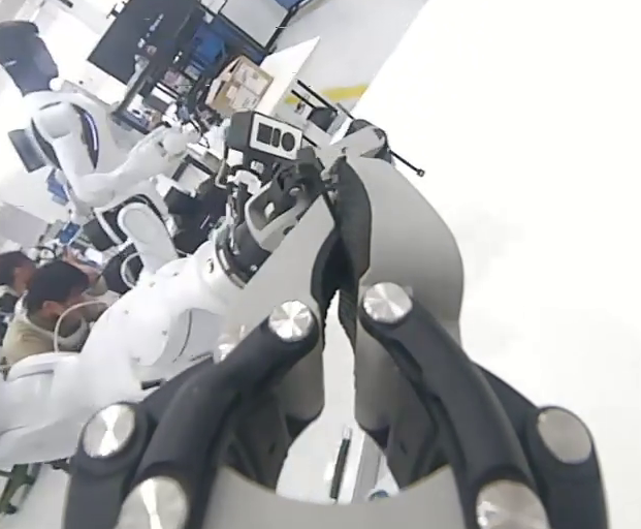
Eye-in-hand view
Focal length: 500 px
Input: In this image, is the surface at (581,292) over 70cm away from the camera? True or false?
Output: False
